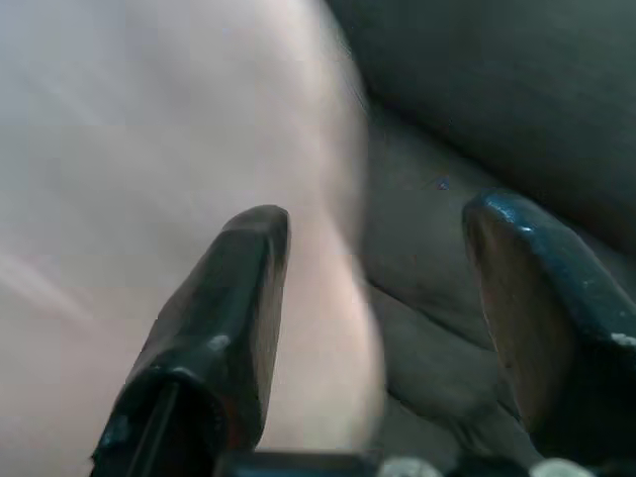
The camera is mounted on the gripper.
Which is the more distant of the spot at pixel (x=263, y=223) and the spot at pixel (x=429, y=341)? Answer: The spot at pixel (x=429, y=341).
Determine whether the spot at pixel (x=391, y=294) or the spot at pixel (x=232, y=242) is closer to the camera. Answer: The spot at pixel (x=232, y=242).
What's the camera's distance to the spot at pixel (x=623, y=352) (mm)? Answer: 53 mm.
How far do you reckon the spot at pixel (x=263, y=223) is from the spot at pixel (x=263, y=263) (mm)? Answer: 13 mm.
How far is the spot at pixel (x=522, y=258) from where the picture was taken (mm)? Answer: 70 mm.
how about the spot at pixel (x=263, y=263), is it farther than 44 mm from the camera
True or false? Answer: True.
